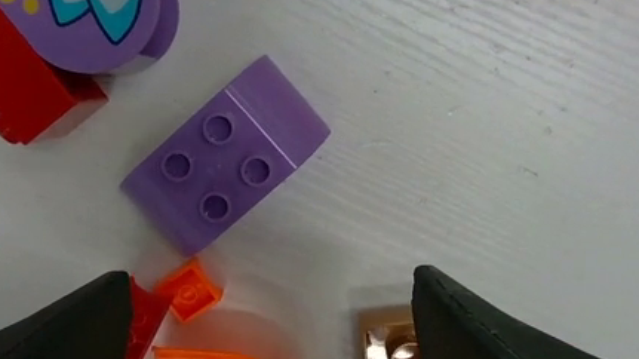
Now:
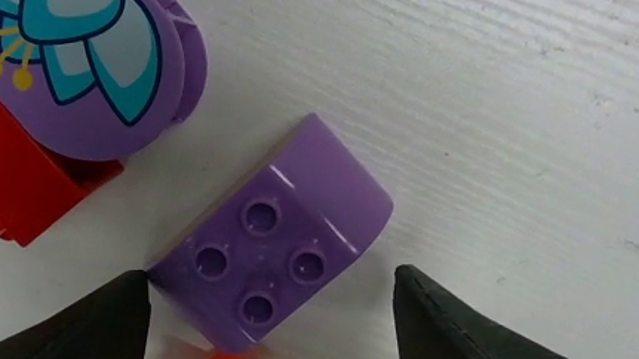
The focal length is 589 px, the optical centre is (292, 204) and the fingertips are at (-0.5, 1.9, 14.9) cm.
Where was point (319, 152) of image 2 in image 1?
[269, 83]
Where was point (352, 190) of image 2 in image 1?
[294, 114]
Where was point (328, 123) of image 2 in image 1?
[277, 63]
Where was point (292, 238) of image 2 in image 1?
[244, 147]
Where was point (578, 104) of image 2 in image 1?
[481, 52]
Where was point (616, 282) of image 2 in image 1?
[517, 204]
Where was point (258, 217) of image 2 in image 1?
[216, 128]
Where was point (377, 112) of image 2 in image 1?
[317, 56]
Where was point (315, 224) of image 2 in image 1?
[263, 138]
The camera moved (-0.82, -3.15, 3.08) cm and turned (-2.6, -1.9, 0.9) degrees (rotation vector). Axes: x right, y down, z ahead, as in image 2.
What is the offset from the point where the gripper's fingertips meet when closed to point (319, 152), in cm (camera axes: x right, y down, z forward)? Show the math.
In image 1: (269, 83)
Lens distortion: small
Without the rotation = (269, 83) rotated by (2.6, 1.9, -0.9) degrees = (286, 55)
Disparity in y = 55 - 152 = -97 px
Pixels from centre = 55 - 204 = -149 px
Depth = (focal length · move down - pixels from centre · move ahead) / disparity = (589 · (-3.15) - (-149) · 3.08) / (-97) = (-1855.35 - (-458.92)) / (-97) = -1396.43 / (-97) = 14.4 cm
Right of the camera = (x - centre x) · depth / focal length = (319 - 292) · 14.4 / 589 = 0.7 cm
Down from the camera = (y - centre y) · depth / focal length = (152 - 204) · 14.4 / 589 = -1.3 cm
Offset = (right, down, depth) - fingertips = (0.7, -1.3, 14.4) - (-0.5, 1.9, 14.9) = (1.2, -3.2, -0.5) cm
Between the fingers? no
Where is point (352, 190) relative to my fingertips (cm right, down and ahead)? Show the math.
In image 1: (294, 114)
Lens distortion: small
Without the rotation = (294, 114) rotated by (2.6, 1.9, -0.9) degrees = (312, 86)
Disparity in y = 86 - 190 = -104 px
Pixels from centre = 86 - 204 = -118 px
Depth = (focal length · move down - pixels from centre · move ahead) / disparity = (589 · (-3.15) - (-118) · 3.08) / (-104) = (-1855.35 - (-363.44)) / (-104) = -1491.91 / (-104) = 14.3 cm
Right of the camera = (x - centre x) · depth / focal length = (352 - 292) · 14.3 / 589 = 1.5 cm
Down from the camera = (y - centre y) · depth / focal length = (190 - 204) · 14.3 / 589 = -0.3 cm
Offset = (right, down, depth) - fingertips = (1.5, -0.3, 14.3) - (-0.5, 1.9, 14.9) = (2.0, -2.2, -0.6) cm
Between the fingers? no
